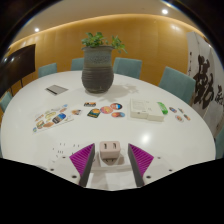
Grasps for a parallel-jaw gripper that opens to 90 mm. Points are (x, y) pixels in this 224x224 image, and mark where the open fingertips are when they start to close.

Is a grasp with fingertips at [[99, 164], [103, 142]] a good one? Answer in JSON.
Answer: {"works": true}

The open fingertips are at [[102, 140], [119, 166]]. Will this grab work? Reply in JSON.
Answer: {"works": true}

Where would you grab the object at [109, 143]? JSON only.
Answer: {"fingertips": [[93, 154], [125, 151]]}

